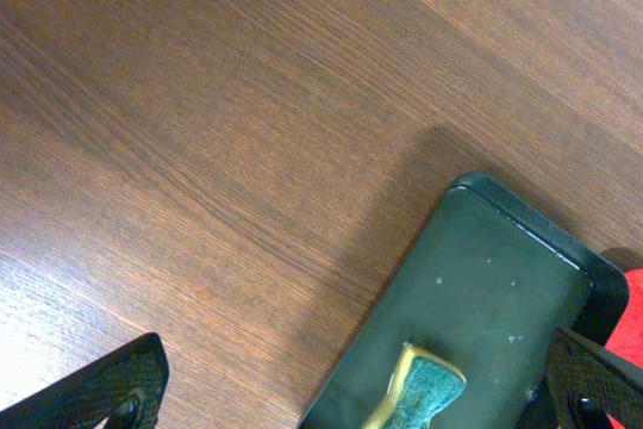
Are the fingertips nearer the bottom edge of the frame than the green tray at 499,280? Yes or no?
Yes
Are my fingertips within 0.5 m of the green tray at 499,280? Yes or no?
Yes
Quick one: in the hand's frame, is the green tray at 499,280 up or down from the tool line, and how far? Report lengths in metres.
Down 0.14 m
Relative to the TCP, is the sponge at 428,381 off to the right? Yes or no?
Yes
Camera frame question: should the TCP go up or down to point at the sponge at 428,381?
Down
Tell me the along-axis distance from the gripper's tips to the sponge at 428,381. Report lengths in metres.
0.15 m
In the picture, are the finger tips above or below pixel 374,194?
Below
